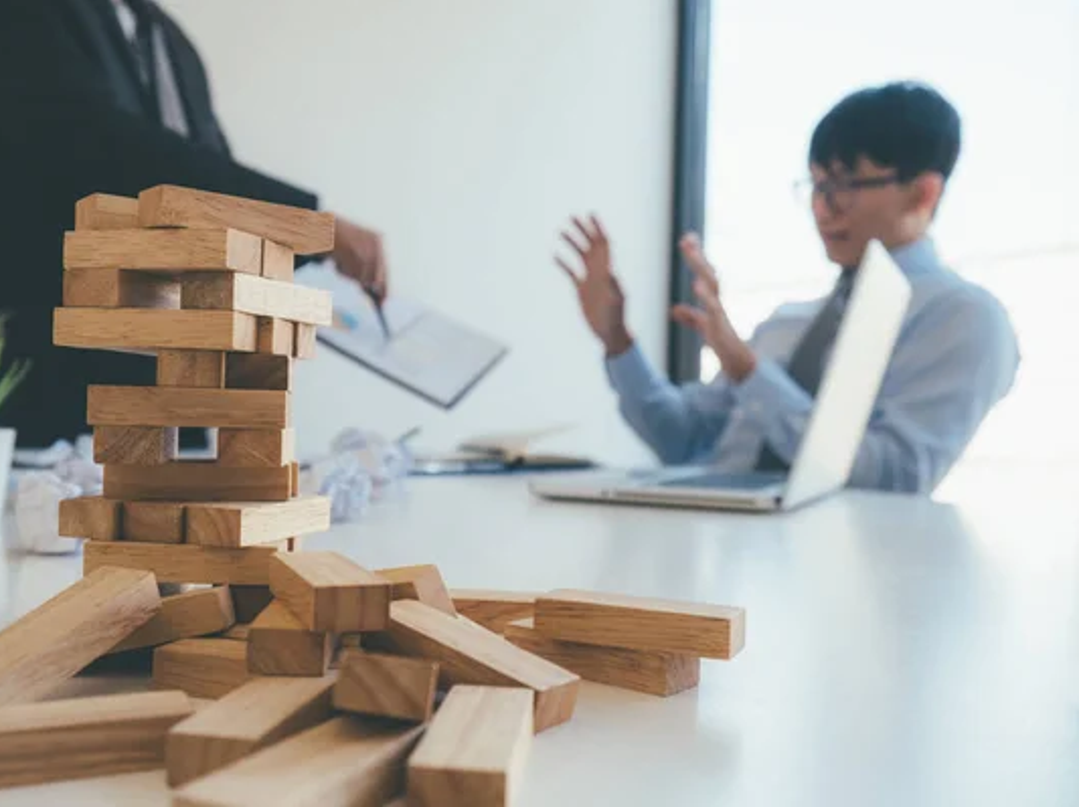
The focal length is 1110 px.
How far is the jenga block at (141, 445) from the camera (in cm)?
56.2
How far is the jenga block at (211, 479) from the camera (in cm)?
56.6
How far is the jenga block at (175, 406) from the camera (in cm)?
56.2
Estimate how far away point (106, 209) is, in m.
0.584
